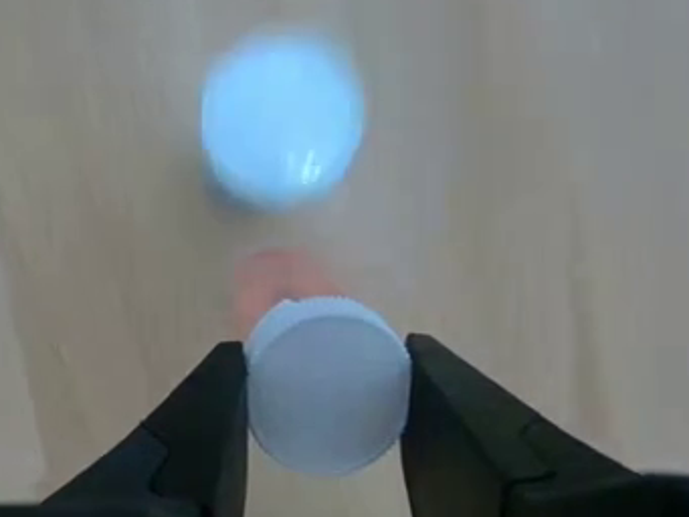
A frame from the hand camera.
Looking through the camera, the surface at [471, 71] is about 18.3 centimeters away.
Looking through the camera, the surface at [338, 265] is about 17.4 centimeters away.
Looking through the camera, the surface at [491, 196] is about 18.5 centimeters away.
